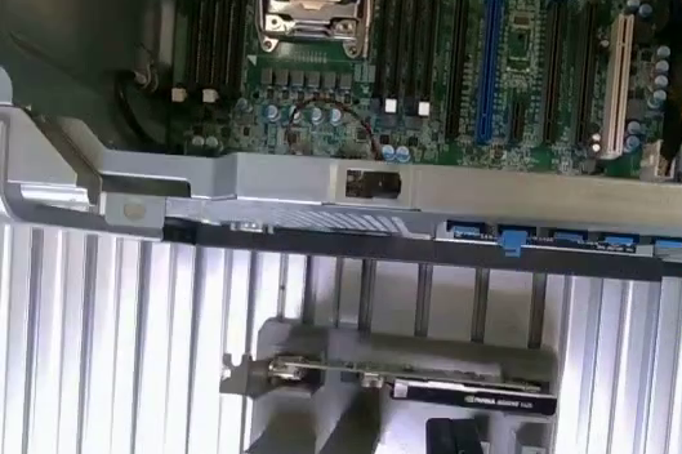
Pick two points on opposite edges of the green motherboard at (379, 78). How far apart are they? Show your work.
Physical size ≈ 31.7 cm
Opposite edges: (175, 78), (667, 78)
Size in pixels = 667 − 175 = 492 px
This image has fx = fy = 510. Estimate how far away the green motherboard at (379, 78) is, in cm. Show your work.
Distance = focal length × physical size / size in pixels = 510 × 31.7 / 492 = 32.9 cm
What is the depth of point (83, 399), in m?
0.367
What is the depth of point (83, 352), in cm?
36.5
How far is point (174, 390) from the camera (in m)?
0.364
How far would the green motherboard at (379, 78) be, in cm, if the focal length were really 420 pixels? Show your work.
Distance = focal length × physical size / size in pixels = 420 × 31.7 / 492 = 27.1 cm
